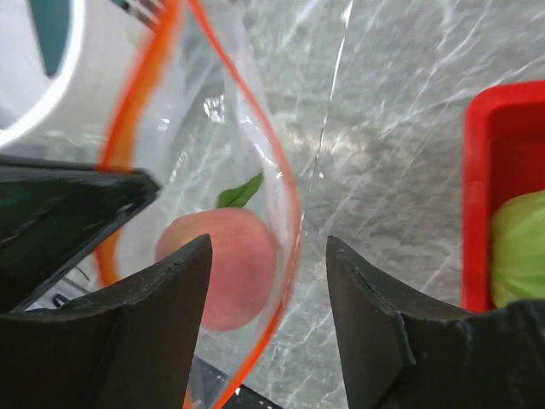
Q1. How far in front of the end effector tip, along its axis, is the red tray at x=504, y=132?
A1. 12 centimeters

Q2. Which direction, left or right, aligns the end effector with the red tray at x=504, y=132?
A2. Right

